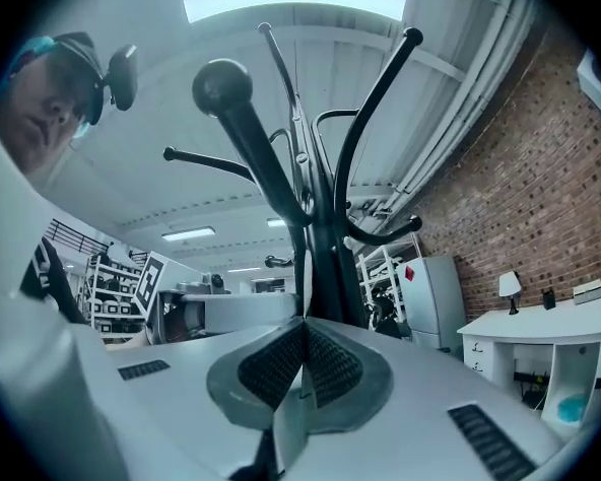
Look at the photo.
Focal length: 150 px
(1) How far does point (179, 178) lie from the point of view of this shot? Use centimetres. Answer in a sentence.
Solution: The camera is separated from point (179, 178) by 171.0 centimetres.
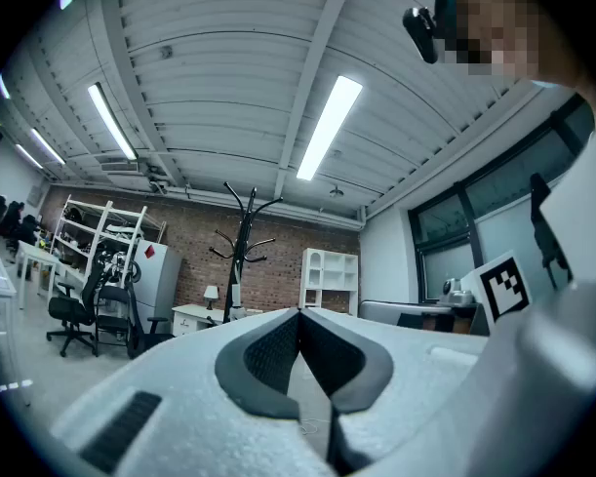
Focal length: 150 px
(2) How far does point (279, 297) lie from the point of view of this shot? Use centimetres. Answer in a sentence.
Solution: The camera is separated from point (279, 297) by 237.2 centimetres.
